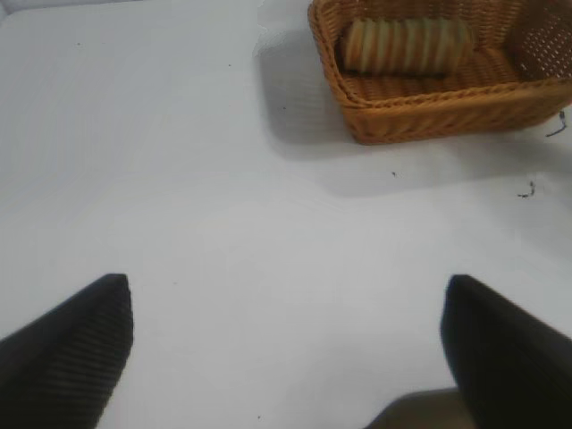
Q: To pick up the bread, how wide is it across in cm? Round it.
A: Looks like 6 cm.
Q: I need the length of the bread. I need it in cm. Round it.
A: It's about 14 cm long.
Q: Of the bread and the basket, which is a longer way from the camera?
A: I'd go with the bread.
